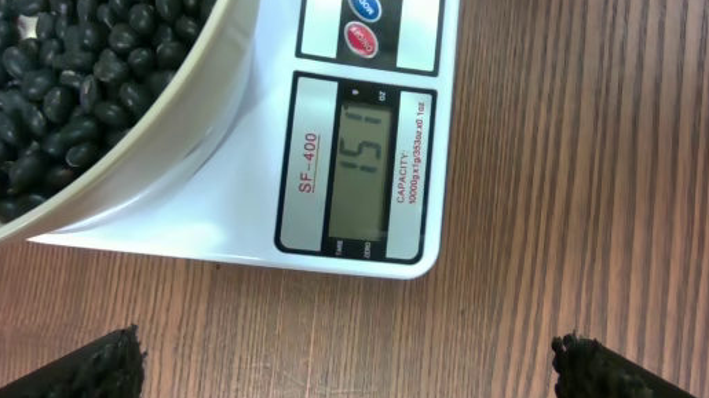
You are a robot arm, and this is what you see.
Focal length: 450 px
- end-effector offset to the scale at pixel column 314, row 192 (cm; use signs: + is right and down and forward): [-2, +0, +8]
- fingertips to the white bowl at pixel column 189, row 116 along approach axis (cm): 3
- left/right shift for the white bowl at pixel column 189, row 116 (cm; use signs: + is right): -4
